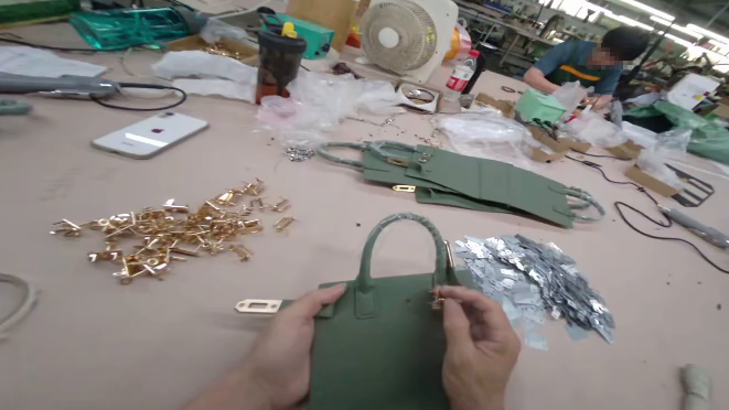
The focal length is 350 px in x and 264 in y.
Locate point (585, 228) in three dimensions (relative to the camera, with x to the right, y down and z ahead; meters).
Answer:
(0.463, 0.074, 0.668)

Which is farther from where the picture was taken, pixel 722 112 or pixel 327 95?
pixel 722 112

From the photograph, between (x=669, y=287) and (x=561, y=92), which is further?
(x=561, y=92)

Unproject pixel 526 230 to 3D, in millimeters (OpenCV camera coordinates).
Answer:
(308, 67, 628)

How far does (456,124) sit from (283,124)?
1.406ft

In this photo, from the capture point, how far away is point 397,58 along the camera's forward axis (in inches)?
41.21

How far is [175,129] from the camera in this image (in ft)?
2.087

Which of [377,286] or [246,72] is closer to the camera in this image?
[377,286]

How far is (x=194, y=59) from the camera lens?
732 millimetres

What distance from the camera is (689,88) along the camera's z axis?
1681mm

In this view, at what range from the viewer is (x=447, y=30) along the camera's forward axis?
909mm

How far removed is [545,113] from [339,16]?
2.579 ft

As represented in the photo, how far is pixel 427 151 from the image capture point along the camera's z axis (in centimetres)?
72.8

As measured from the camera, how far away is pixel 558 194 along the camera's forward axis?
71.6cm

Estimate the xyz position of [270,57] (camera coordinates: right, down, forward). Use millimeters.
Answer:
(-182, -383, 671)

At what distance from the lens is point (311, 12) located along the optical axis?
1.018 metres

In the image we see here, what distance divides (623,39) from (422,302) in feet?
5.875

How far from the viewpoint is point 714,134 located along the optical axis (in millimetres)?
1333

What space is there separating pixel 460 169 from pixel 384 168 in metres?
0.170

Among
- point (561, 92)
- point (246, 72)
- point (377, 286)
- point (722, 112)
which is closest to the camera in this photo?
point (377, 286)

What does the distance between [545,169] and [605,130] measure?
49.8 centimetres

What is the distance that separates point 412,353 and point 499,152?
0.649 metres

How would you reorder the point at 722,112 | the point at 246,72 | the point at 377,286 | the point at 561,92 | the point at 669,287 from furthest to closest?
1. the point at 722,112
2. the point at 561,92
3. the point at 246,72
4. the point at 669,287
5. the point at 377,286
